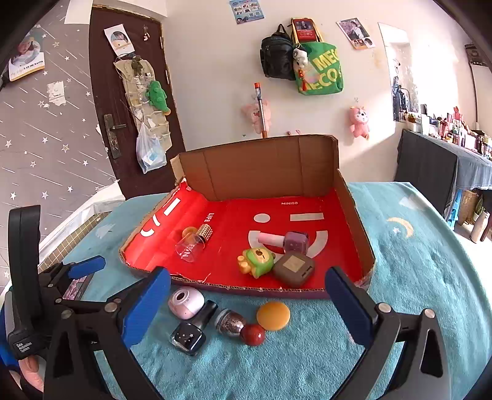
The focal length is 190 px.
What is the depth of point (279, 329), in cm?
17.4
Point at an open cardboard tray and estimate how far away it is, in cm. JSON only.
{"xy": [261, 163], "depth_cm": 39.1}
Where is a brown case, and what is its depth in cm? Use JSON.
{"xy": [294, 268], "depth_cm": 23.2}
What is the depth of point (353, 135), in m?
1.180
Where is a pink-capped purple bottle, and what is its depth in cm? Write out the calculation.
Position in the image: (287, 240)
Edge pixels: (257, 237), (309, 244)
Span in the image = sqrt((309 - 257)**2 + (244 - 237)**2) = 52 px
True span ~ 7.9 cm
Depth = focal length * true span / span in the image = 190 * 7.9 / 52 = 28.9 cm
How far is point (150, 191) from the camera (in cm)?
110.7
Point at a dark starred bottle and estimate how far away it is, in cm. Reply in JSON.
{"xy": [192, 331], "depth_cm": 18.1}
